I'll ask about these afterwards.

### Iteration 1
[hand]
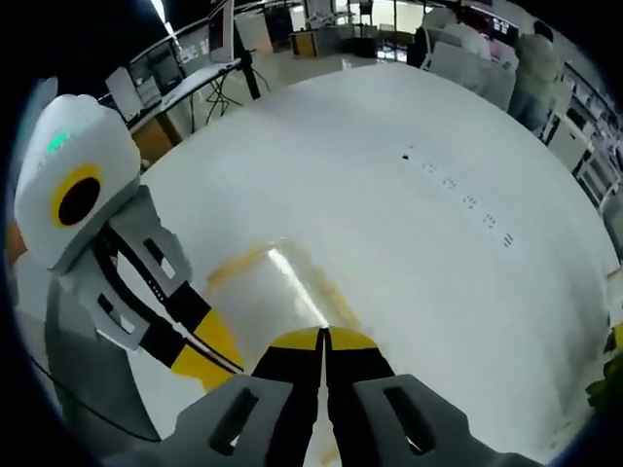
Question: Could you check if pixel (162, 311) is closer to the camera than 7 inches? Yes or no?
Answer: No


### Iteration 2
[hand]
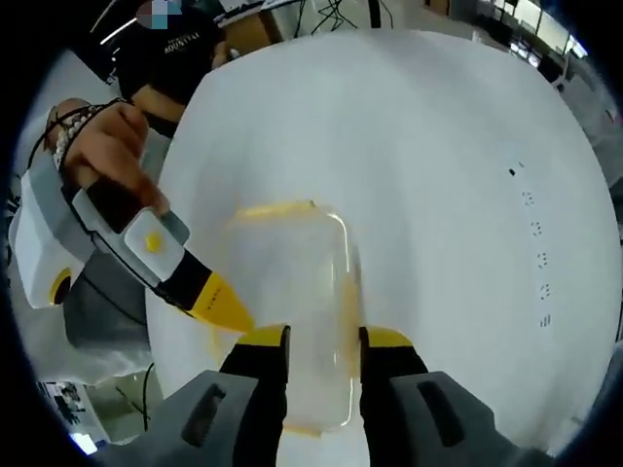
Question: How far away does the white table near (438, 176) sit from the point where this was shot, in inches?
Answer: Approximately 7.8 inches

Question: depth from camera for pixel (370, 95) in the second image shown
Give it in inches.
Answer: Approximately 9.7 inches

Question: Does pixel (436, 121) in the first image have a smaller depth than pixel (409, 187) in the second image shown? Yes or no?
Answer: No

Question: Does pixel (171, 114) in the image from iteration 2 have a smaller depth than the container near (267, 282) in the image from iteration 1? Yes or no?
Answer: No

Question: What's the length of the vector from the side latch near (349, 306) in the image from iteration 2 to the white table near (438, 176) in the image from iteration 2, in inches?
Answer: Approximately 6.8 inches

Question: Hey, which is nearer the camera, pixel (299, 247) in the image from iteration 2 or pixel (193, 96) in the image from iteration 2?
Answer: Pixel (299, 247) in the image from iteration 2

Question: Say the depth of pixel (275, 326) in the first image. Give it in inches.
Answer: Approximately 8.0 inches

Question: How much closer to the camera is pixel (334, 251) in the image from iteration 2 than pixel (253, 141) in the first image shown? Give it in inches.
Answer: 6.8 inches

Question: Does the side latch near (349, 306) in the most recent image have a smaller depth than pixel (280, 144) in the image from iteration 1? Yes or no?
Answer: Yes

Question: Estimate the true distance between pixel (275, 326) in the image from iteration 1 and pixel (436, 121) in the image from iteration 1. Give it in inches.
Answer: Approximately 19.5 inches

